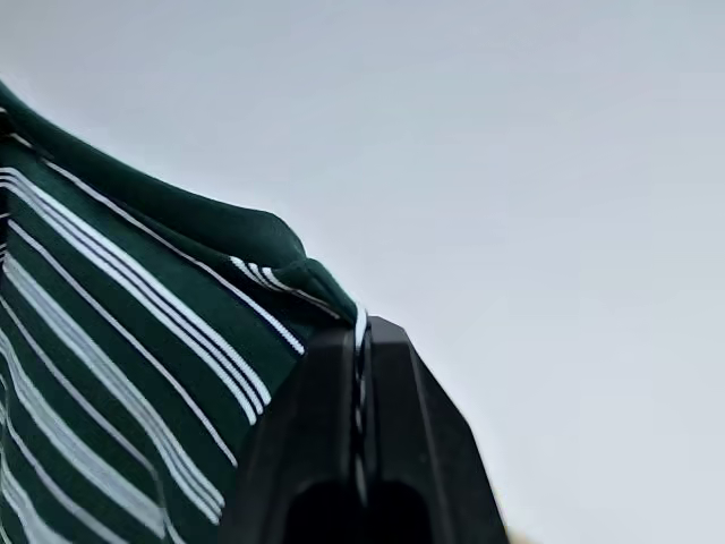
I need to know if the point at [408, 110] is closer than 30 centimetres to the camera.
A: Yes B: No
B: No
